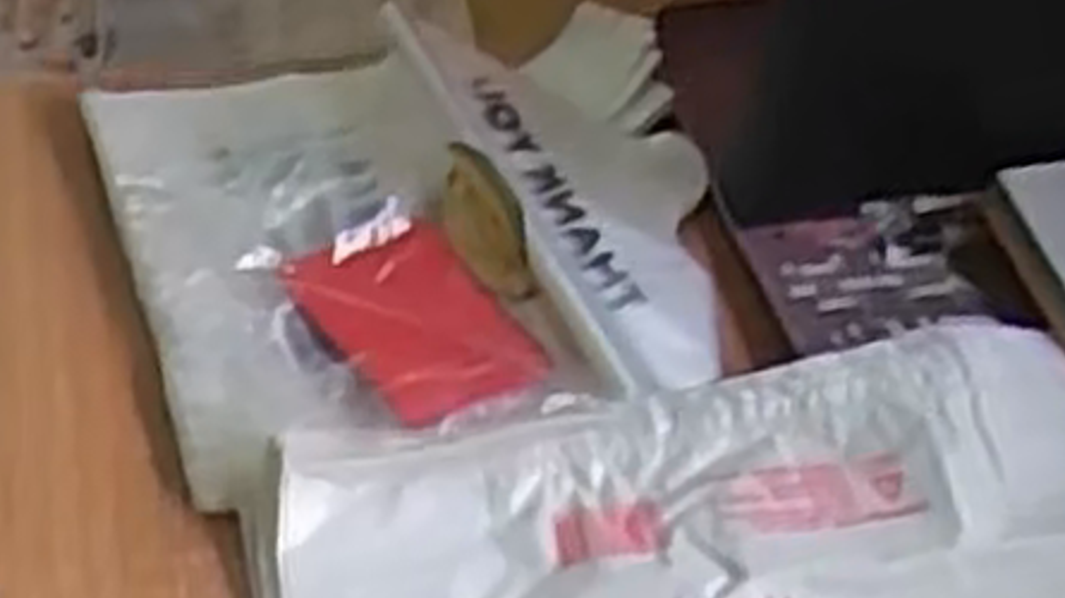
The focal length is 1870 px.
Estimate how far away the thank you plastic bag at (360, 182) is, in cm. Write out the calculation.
Opposite edges: (138, 303), (698, 154)
Actual span ≈ 21.6 cm
Span in the image = √((698 - 138)² + (303 - 154)²) = 579 px
Distance from the camera = focal length · actual span / span in the image = 1870 · 21.6 / 579 = 69.8 cm
